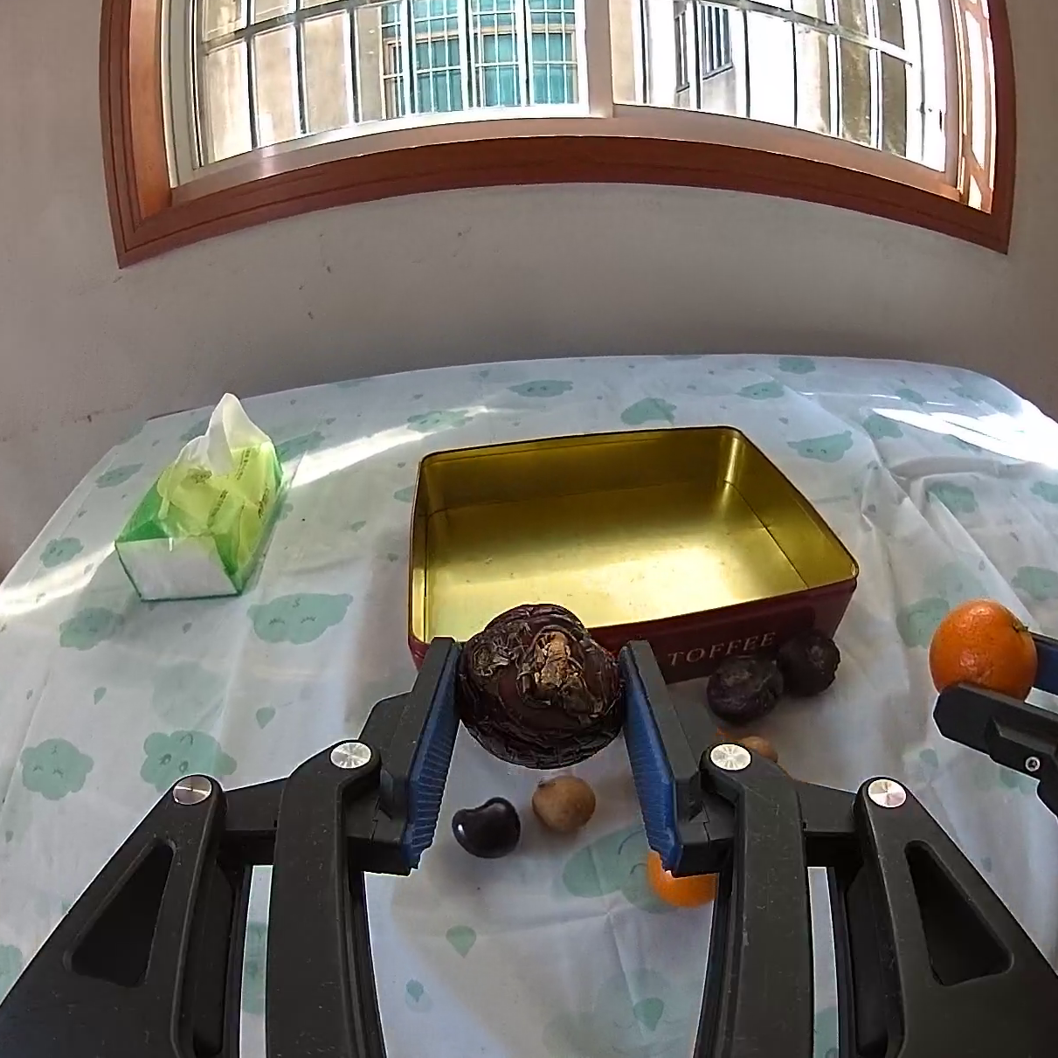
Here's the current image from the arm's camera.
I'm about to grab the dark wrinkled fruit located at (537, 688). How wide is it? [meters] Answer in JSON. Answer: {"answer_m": 0.03}
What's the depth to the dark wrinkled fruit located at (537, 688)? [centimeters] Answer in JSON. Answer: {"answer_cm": 10}
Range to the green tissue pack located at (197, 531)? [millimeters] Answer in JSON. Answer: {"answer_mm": 295}
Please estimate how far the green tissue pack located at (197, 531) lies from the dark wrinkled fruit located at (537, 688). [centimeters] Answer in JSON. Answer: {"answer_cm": 29}
